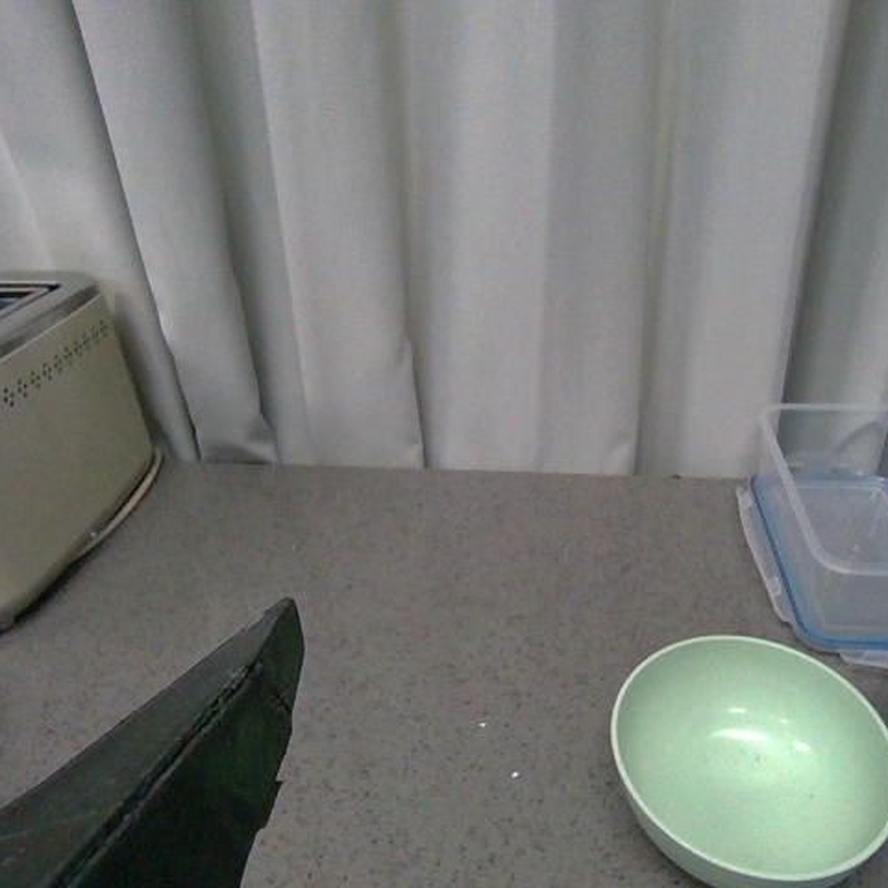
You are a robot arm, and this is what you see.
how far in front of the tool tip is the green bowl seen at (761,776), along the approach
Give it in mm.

180 mm

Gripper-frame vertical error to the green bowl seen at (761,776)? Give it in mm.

280 mm down

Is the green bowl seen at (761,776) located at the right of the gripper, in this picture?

Yes

